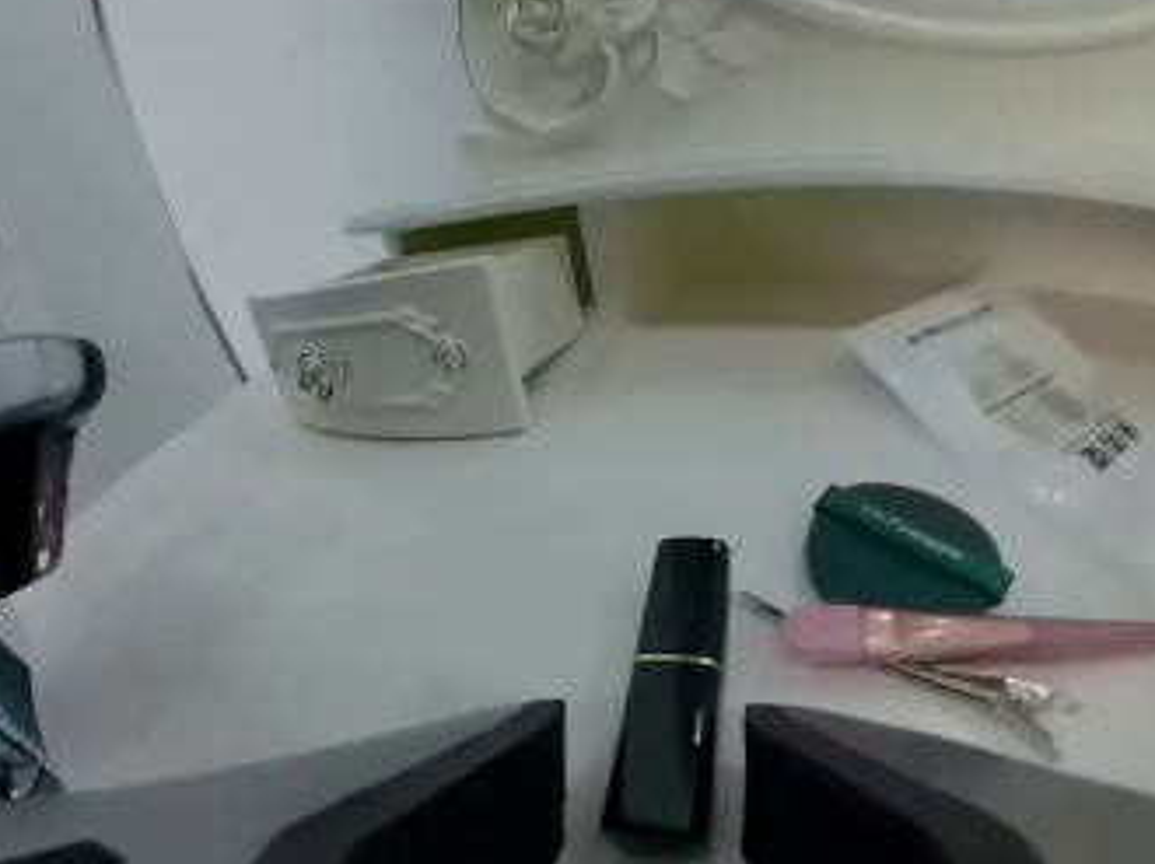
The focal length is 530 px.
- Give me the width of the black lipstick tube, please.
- Roughly 20 mm
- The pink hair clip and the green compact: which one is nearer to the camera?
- The pink hair clip
